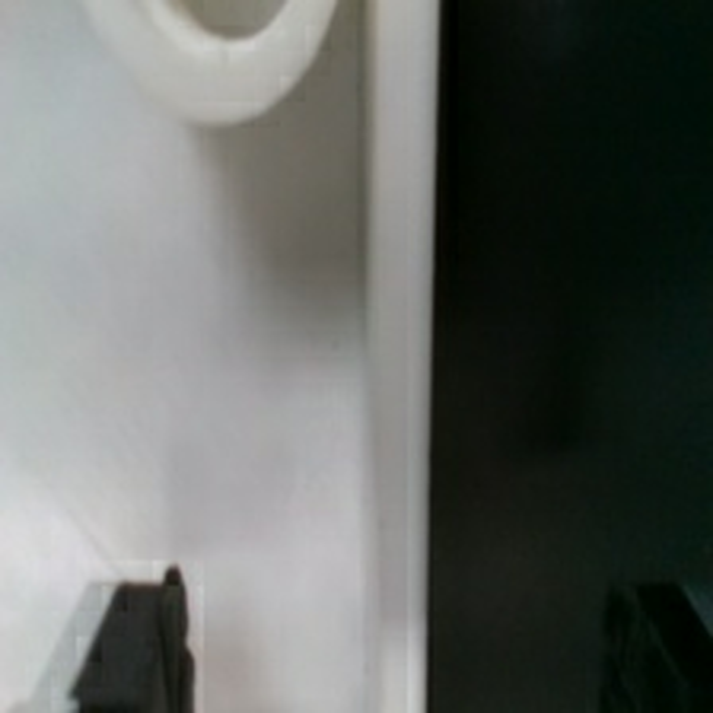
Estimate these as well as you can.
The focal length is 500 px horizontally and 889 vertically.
the point at (463, 399) z-depth (centimeters) = 9.8
estimated depth of the point at (176, 383) (centimeters) = 9.2
camera depth of the point at (625, 405) (centimeters) = 10.1
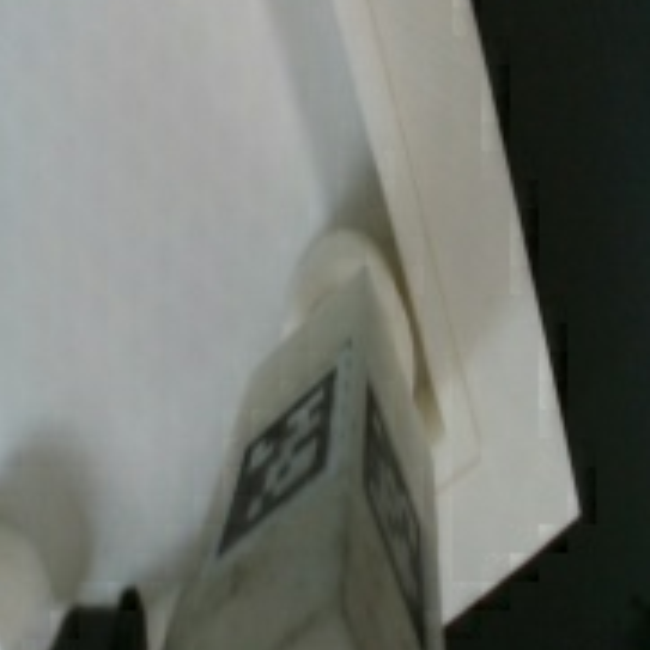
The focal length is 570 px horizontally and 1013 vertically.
the point at (328, 249) z-depth (centimeters) = 15.2
estimated depth of the point at (572, 8) (centimeters) = 15.5
camera depth of the point at (206, 152) (centimeters) = 15.8
